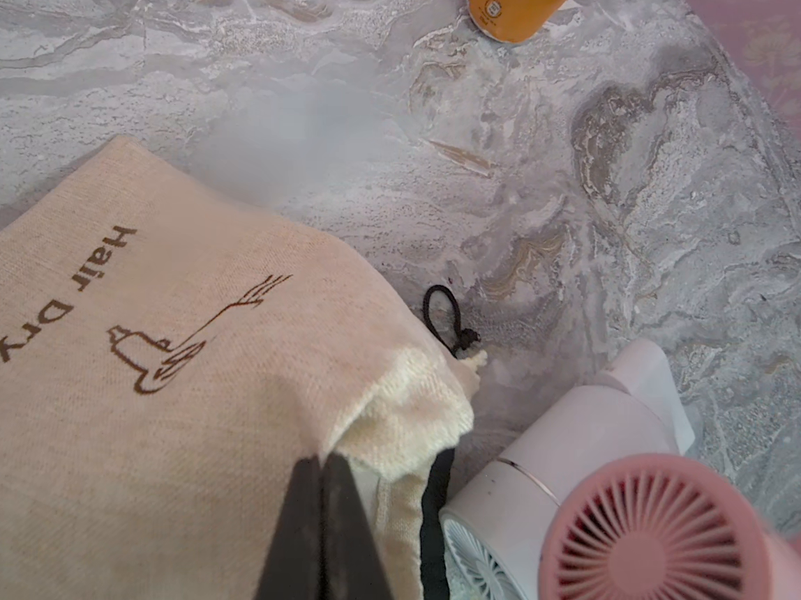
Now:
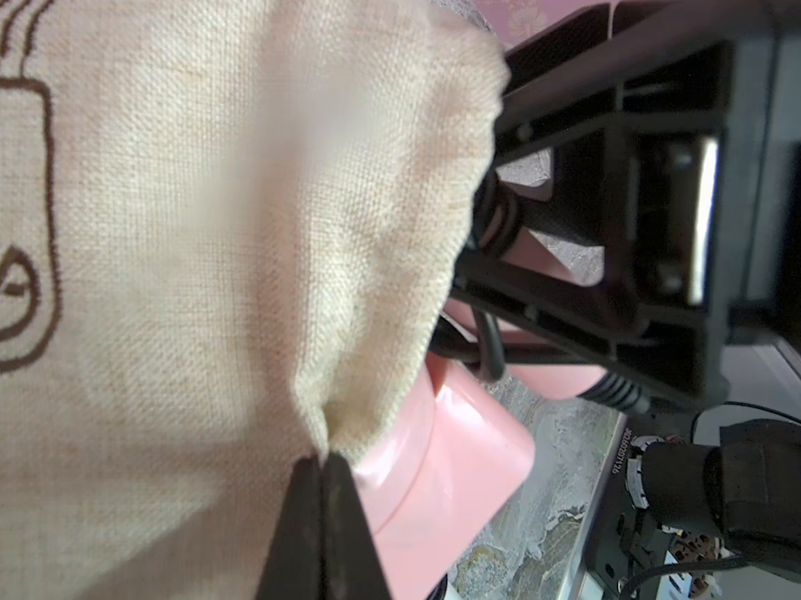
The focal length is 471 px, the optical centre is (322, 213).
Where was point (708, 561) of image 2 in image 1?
out of view
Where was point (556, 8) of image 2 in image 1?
out of view
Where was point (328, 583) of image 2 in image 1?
on the gripper
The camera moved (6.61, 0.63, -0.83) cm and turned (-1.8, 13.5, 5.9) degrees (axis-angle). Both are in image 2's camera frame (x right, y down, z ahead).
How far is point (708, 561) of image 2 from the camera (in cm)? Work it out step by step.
Same point in image 1: out of view, so can't triangulate
Depth ≈ 35.8 cm
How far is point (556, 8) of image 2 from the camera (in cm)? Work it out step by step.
Same point in image 1: out of view, so can't triangulate
Depth ≈ 54.9 cm
